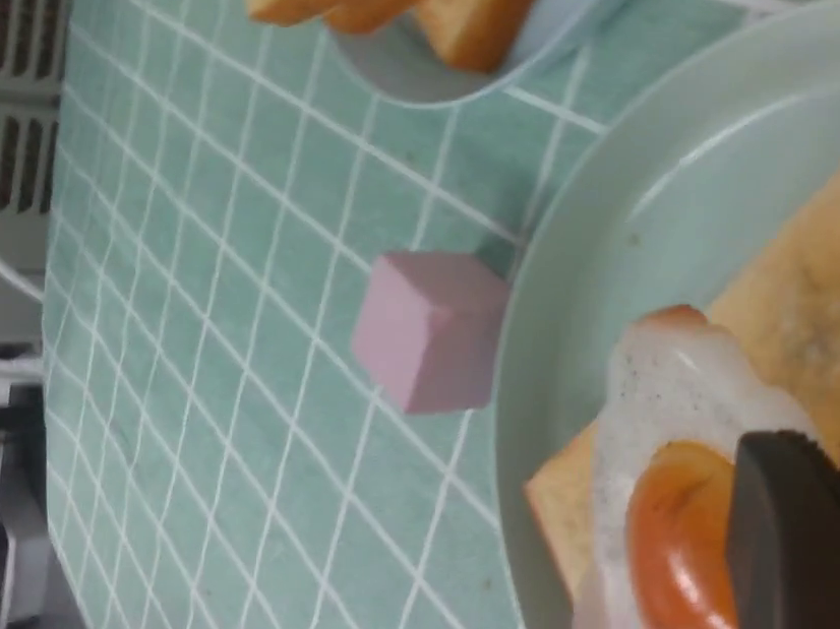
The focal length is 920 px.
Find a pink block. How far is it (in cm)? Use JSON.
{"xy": [437, 297], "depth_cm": 25.6}
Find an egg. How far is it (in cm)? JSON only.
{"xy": [691, 398], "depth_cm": 13.4}
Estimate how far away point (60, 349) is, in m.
0.646
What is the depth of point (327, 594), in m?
0.359
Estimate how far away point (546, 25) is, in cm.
24.9
